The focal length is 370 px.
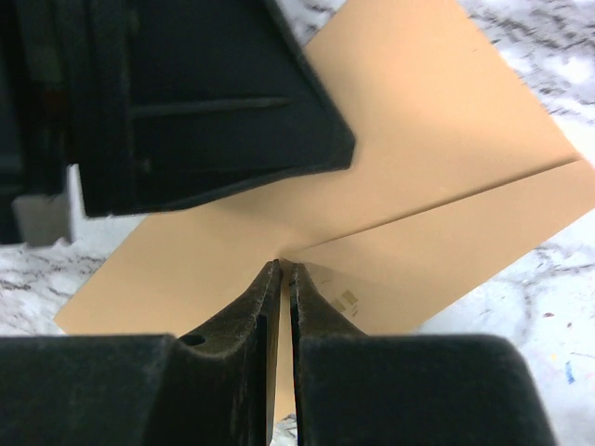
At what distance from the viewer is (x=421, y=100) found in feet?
0.424

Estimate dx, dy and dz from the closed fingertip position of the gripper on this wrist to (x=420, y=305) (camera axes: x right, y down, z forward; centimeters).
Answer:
(5.5, 1.3, 0.0)

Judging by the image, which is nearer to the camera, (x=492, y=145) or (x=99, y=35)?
(x=99, y=35)

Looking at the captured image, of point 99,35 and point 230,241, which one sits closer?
point 99,35

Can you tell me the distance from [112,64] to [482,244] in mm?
132

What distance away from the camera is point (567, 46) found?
118mm

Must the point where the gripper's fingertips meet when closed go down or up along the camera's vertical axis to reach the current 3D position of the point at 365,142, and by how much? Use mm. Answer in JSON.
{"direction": "up", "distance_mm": 50}

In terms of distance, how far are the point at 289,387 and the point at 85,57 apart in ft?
0.503

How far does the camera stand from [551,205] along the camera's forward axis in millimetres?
131

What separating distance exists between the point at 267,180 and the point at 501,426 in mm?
90

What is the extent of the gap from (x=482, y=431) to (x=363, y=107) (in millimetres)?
120

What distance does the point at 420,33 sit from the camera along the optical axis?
124mm

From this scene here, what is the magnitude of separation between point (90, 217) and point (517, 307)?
0.150m

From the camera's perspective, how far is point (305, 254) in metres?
0.150

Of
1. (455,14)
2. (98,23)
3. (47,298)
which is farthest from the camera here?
(47,298)

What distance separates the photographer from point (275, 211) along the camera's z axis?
0.482 feet

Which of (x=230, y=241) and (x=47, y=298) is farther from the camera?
(x=47, y=298)

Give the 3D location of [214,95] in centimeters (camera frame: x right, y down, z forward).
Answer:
(-2.1, -3.2, 8.9)

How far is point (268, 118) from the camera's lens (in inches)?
4.02

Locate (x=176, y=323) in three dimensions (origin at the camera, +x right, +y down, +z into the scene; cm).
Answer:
(-5.8, 4.6, 17.0)

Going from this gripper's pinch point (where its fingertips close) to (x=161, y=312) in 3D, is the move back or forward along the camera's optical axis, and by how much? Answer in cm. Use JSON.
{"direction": "forward", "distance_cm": 2.1}

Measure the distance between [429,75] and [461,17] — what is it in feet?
0.066

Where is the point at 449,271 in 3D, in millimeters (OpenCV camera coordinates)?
(59, 18, 144)

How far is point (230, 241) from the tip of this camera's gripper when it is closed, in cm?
2.7

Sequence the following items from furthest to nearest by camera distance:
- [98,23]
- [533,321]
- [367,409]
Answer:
[533,321] → [98,23] → [367,409]

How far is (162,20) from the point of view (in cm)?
7.7

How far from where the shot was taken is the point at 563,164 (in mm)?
127
